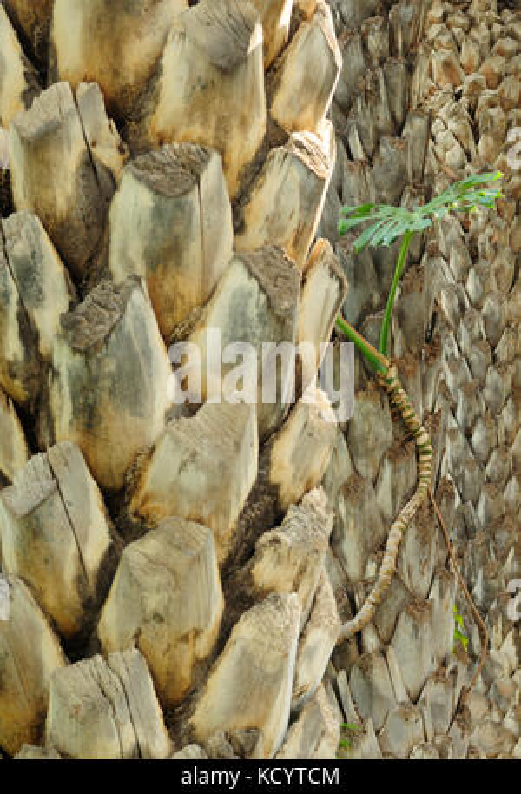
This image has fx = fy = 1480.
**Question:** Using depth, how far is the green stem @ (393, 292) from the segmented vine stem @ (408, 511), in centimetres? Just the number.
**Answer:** 22.8

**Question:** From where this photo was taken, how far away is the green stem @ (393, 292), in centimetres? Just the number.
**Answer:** 153.8

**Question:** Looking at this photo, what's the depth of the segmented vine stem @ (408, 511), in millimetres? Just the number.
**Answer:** 1544

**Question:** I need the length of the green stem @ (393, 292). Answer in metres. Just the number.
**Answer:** 0.131

